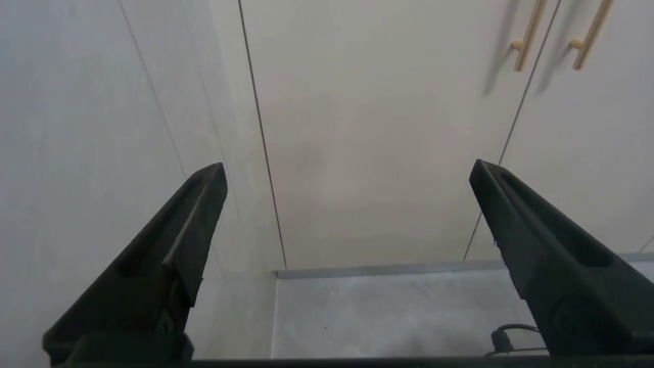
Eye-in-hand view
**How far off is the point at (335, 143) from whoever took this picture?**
Somewhere near 0.531 metres.

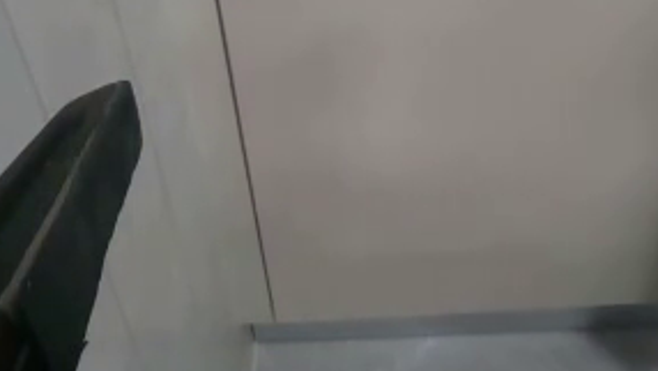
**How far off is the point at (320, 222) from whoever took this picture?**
Somewhere near 0.660 metres.

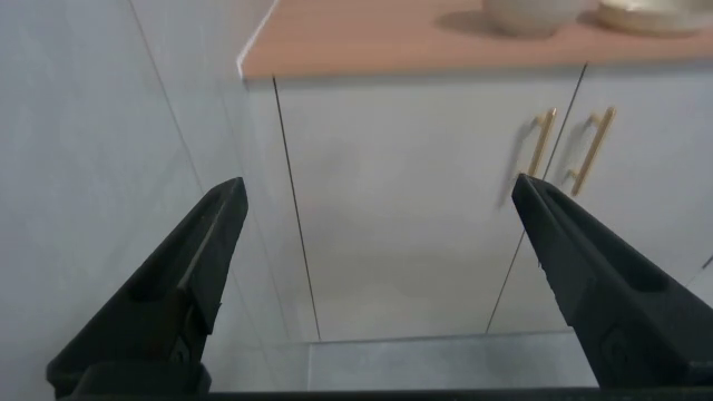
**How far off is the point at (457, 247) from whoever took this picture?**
Somewhere near 0.643 metres.

